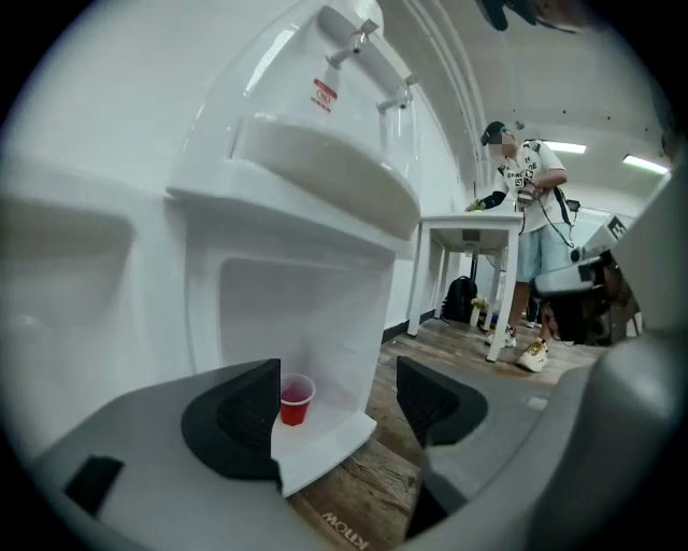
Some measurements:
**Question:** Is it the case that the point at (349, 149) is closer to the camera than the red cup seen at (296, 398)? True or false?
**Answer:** True

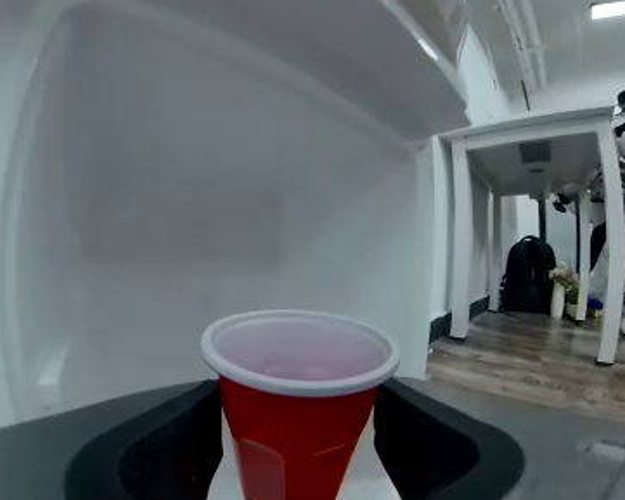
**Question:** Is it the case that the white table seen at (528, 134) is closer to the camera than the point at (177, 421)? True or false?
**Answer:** False

